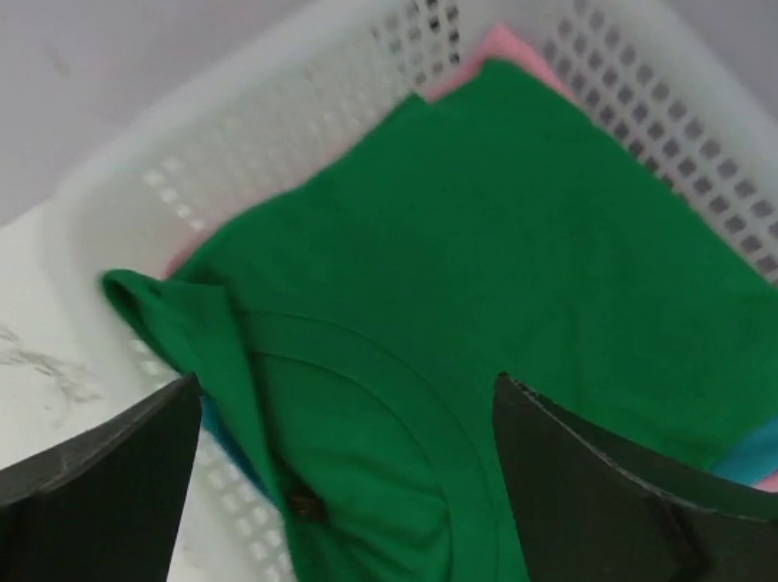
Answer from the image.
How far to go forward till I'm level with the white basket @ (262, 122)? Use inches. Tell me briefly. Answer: About 5.7 inches.
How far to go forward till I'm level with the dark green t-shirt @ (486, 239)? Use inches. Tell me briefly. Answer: About 4.1 inches.
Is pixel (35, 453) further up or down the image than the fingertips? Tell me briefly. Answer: In the image, pixel (35, 453) appears further down.
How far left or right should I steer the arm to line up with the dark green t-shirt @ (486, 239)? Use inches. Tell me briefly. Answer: About 2.4 inches right, I think.
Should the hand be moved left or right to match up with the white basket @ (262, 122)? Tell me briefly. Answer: Left.
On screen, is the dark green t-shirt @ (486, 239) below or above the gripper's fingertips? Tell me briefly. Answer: The dark green t-shirt @ (486, 239) appears above the gripper's fingertips in the photo.
